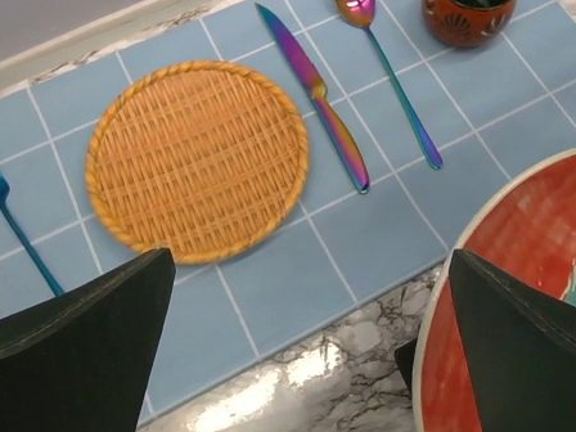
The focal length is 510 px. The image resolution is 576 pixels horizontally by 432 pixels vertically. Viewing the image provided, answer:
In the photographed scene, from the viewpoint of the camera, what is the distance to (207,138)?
0.429 m

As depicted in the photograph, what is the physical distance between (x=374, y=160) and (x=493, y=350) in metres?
0.321

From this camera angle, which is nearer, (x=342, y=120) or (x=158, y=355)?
(x=158, y=355)

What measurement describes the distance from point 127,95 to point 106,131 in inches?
1.40

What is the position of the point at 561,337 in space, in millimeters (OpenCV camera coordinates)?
(45, 20, 79)

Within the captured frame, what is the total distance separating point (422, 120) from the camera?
429 mm

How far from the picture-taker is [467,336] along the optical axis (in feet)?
0.429

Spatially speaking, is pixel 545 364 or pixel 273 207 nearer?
pixel 545 364

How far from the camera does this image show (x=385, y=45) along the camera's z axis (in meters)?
0.456

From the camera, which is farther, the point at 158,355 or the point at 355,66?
the point at 355,66

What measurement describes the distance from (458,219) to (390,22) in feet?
0.662

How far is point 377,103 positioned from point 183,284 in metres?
0.224

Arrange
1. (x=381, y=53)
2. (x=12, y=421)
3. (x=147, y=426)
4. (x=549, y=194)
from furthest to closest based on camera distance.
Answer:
(x=381, y=53)
(x=147, y=426)
(x=549, y=194)
(x=12, y=421)

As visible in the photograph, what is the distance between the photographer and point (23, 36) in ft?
1.558

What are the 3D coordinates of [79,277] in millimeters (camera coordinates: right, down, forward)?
(-162, 47, 407)

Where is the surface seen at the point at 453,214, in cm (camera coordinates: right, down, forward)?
(13.4, -0.2, 39.9)

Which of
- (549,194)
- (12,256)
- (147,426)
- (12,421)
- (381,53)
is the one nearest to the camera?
(12,421)

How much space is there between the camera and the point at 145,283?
0.134 metres

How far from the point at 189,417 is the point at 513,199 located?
27.2cm

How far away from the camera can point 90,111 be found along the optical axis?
45.2 centimetres

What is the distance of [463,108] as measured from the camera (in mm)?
430

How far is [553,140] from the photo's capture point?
1.354ft

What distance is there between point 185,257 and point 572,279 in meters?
0.258
